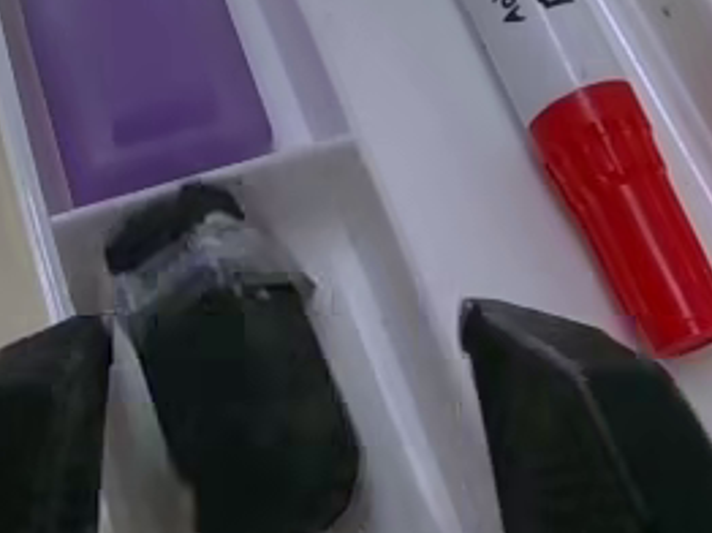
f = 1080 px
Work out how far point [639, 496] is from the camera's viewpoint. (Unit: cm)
7.2 centimeters
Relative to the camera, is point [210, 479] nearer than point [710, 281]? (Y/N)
Y
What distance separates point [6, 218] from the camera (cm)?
13.4 centimeters
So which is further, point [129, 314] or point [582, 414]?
point [129, 314]
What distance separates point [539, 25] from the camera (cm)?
13.7 centimeters
